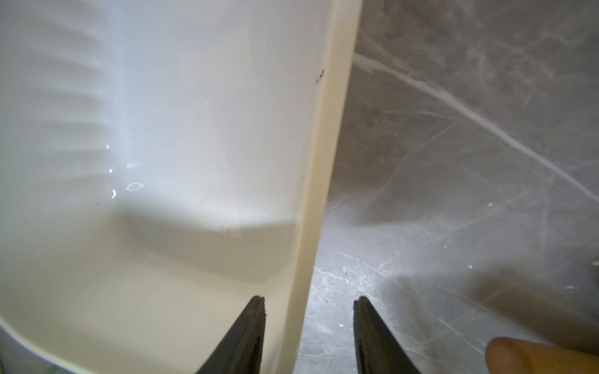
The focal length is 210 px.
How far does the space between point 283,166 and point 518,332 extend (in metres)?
0.162

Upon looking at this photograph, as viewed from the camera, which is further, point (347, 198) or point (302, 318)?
point (347, 198)

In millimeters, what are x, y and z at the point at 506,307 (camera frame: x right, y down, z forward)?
(115, 63, 119)

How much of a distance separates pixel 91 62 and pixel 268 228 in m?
0.141

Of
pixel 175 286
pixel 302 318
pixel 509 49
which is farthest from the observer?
pixel 175 286

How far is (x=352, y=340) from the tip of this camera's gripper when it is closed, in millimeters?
73

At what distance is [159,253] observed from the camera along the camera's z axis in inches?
6.17

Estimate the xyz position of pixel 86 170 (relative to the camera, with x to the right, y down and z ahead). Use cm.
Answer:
(-14.3, -1.1, 13.8)

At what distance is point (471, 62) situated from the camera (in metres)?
0.098

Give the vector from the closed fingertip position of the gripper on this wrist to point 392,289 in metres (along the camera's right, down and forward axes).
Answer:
(0.054, 0.007, 0.033)

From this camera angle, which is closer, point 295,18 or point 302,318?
point 302,318

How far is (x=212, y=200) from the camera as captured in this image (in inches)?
5.31

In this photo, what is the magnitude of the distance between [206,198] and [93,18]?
0.114 meters

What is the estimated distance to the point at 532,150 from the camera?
101 millimetres

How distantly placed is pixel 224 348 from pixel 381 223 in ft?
0.302

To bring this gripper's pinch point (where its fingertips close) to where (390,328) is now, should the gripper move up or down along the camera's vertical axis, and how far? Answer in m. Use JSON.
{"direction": "down", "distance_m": 0.033}

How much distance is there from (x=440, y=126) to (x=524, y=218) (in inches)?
2.42

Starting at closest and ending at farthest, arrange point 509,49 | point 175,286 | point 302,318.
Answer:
point 302,318 → point 509,49 → point 175,286

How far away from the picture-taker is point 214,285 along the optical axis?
0.494 feet

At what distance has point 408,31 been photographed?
0.330 ft

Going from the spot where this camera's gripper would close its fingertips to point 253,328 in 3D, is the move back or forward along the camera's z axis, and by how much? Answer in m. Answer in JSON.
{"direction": "back", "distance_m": 0.020}

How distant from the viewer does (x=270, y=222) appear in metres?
0.132

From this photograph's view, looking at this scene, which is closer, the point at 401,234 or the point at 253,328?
the point at 253,328

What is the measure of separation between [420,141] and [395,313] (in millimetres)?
98

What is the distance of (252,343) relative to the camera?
0.245ft

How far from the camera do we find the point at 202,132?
123 mm

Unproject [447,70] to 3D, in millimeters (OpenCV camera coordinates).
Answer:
(69, -53, 101)
